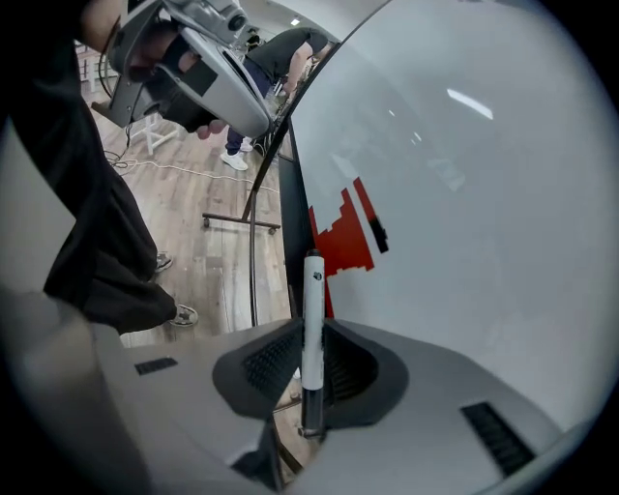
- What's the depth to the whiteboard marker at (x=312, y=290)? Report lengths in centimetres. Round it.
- 12 centimetres
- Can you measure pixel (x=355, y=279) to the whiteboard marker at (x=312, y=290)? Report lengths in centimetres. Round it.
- 5 centimetres
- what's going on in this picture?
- a gripper holds a white and black marker beside a whiteboard with a red patch on it, while a person in black pants holds a white and grey device and someone else bends over in the background.
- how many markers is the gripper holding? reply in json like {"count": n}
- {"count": 1}
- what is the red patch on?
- the whiteboard
